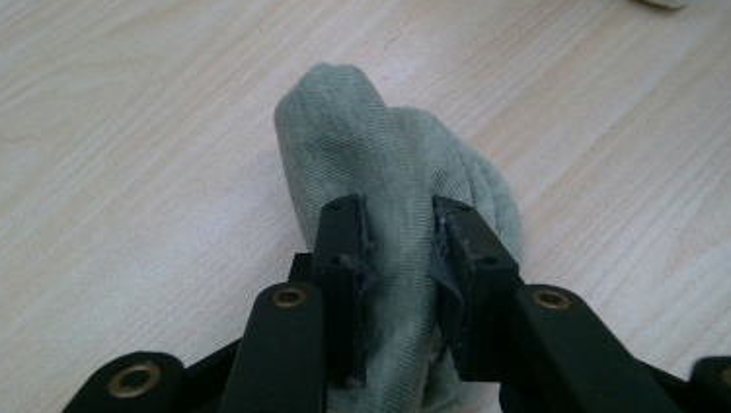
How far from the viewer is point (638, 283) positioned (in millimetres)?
120

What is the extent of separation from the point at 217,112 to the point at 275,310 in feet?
0.327

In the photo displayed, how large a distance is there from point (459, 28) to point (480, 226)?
92mm

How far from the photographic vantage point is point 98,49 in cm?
15.7

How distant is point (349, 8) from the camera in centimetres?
15.6

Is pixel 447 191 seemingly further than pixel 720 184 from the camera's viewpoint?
No

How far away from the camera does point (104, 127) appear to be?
5.75 inches

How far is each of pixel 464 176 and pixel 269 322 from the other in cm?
6.3

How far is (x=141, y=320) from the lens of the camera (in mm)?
124

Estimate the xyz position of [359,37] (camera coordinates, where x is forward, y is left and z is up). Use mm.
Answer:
(152, 2, 60)

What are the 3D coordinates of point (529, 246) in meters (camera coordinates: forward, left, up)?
(0.125, -0.048, -0.012)

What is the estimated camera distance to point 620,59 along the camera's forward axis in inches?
5.64

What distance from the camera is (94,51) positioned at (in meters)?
0.157

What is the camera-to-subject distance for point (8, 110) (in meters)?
0.151

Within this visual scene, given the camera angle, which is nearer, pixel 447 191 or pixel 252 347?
pixel 252 347

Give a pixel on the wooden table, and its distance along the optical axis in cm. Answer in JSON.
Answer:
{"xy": [94, 125], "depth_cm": 14.7}

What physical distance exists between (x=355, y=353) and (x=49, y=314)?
0.347 ft

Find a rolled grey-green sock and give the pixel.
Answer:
[386, 187]

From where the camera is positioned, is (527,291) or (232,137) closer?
(527,291)
